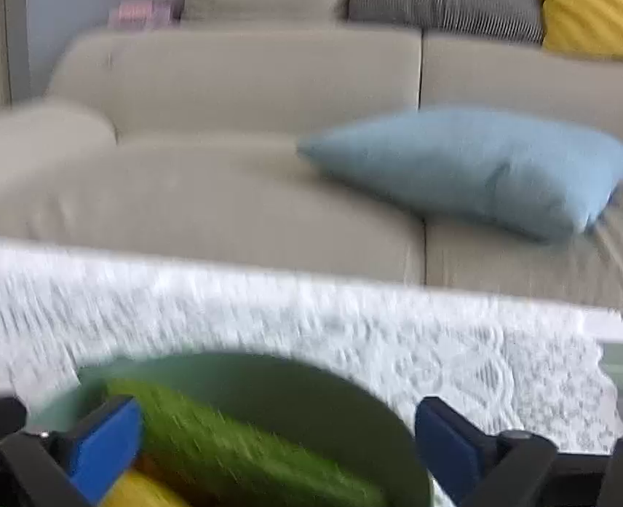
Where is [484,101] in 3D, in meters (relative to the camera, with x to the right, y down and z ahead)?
(0.398, -0.348, 1.177)

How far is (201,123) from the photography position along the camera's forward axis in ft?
4.178

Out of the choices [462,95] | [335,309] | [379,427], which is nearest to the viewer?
[379,427]

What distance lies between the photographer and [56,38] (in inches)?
59.29

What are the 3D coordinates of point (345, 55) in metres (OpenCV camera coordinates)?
(0.083, -0.463, 1.223)

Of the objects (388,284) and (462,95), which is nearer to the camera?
(388,284)

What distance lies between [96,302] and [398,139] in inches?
18.64

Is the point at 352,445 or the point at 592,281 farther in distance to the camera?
the point at 592,281

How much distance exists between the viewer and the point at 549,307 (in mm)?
531

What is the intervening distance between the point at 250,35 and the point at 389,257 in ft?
2.732

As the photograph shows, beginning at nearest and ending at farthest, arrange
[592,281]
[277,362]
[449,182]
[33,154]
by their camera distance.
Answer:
[277,362] < [592,281] < [449,182] < [33,154]

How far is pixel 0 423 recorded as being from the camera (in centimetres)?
15.3

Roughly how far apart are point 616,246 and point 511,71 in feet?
2.125

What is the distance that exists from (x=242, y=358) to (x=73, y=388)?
0.096 meters

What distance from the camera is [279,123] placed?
1.242 m

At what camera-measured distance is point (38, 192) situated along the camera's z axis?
0.817 meters

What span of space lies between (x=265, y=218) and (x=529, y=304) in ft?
1.161

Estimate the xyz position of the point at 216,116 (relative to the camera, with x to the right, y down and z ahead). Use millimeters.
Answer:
(-224, -327, 1265)

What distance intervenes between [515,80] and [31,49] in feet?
4.795

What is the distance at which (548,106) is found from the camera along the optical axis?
3.768 ft

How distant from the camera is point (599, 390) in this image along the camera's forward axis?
401 mm

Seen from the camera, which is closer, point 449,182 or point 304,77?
point 449,182

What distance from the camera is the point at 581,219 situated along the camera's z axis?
0.604 metres
